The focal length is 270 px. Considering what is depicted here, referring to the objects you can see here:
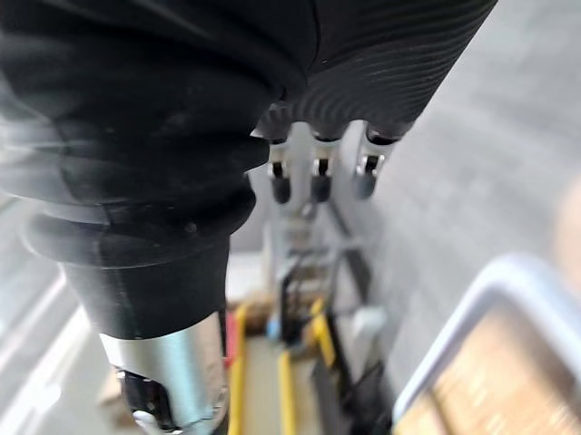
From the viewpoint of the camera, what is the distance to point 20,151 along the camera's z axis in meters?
0.046

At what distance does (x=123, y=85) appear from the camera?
0.042m

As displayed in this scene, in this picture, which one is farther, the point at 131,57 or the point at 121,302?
the point at 121,302

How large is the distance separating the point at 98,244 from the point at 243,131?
38 mm

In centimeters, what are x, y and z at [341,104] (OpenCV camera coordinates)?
(1.8, -3.9, 8.7)

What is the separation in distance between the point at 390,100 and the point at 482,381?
322 mm

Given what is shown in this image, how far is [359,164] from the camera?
0.502 feet

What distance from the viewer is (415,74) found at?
0.237 feet

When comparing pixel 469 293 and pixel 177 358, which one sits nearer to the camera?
pixel 177 358

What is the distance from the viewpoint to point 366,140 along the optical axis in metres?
0.129

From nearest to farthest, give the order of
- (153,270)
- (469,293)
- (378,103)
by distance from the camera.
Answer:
(153,270) < (378,103) < (469,293)

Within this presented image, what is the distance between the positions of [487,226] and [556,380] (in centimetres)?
77.6

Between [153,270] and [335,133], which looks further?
[335,133]

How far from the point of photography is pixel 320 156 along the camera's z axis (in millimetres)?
142

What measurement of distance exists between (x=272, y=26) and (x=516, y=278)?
336mm

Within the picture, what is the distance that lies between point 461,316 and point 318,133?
30.6 centimetres

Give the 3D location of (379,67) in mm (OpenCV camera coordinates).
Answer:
(24, -41, 70)

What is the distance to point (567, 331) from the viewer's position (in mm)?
235

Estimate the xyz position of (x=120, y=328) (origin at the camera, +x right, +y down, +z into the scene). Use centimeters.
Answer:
(-4.0, 2.4, 6.6)

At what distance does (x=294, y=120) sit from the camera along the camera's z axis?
3.93 inches

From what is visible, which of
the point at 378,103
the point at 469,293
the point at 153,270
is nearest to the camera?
the point at 153,270

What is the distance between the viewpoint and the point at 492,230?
85.2cm
